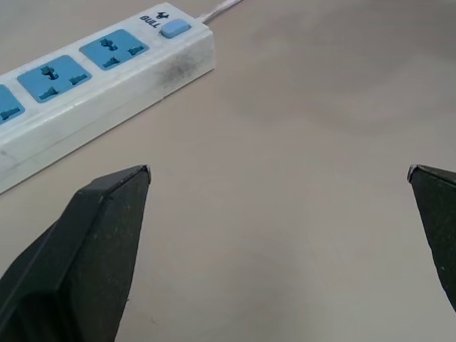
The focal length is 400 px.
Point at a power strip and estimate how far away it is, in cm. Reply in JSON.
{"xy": [2, 130], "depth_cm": 18.9}
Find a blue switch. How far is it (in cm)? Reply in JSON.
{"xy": [173, 28], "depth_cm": 24.3}
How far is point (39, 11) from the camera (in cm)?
31.4
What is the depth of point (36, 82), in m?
0.212
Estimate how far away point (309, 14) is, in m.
0.322
